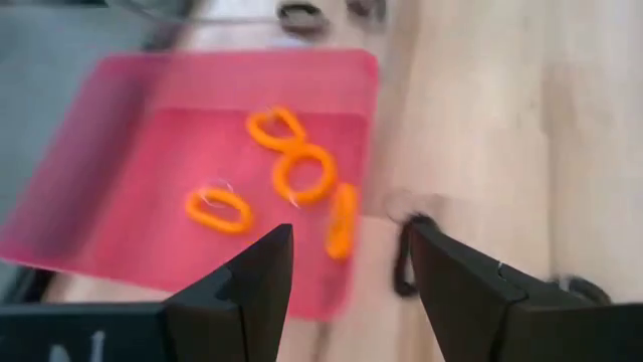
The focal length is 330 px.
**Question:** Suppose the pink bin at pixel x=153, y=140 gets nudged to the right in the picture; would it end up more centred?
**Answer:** yes

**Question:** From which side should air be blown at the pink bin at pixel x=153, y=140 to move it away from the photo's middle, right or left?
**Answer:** right

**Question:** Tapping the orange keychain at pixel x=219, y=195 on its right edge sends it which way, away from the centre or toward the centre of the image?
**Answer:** away from the centre

